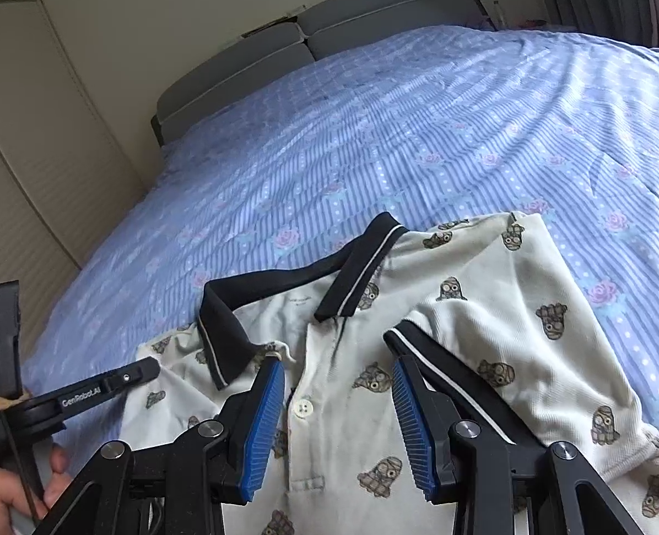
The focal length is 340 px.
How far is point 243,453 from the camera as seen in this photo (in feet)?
0.232

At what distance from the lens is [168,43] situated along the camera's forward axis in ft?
5.051

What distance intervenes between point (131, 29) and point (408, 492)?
94.82 inches

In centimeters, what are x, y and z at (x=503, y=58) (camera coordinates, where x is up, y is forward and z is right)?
(50.7, 62.2, 41.4)

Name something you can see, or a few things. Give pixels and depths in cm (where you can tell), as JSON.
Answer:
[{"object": "grey headboard", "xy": [322, 32], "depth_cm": 139.0}, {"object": "pale wardrobe door", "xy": [2, 115]}, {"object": "button strip", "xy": [302, 407], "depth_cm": 18.2}, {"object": "small cream polo shirt", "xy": [443, 390]}]

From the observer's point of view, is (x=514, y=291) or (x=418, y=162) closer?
(x=514, y=291)

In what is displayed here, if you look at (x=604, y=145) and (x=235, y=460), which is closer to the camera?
(x=235, y=460)

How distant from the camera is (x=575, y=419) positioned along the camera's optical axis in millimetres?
106

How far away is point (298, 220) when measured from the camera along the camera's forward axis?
1.086 feet

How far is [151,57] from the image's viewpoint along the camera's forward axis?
5.151 ft

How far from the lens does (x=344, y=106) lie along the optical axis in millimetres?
649

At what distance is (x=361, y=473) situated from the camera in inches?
5.68

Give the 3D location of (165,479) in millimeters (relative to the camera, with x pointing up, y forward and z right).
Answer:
(-50, 61, -39)

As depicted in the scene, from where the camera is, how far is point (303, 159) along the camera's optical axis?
0.484 metres

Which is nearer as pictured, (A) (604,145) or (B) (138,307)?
(A) (604,145)

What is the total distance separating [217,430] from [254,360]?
5.56 inches

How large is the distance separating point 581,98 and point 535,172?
214 mm

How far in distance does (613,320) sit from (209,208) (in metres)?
0.536
